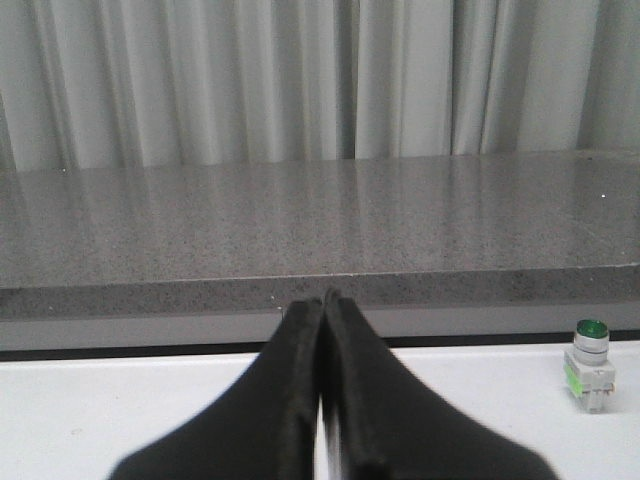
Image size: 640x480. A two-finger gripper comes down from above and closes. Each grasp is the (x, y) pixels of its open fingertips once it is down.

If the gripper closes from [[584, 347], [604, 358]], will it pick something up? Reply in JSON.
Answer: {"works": false, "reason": "too_narrow"}

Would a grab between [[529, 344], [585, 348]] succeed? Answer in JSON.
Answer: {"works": false, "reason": "finger_hits_object"}

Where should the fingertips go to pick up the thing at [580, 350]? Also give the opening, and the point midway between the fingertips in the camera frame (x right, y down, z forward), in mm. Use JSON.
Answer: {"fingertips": [[562, 354], [615, 353]], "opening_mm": 46, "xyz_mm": [240, 122, 443]}

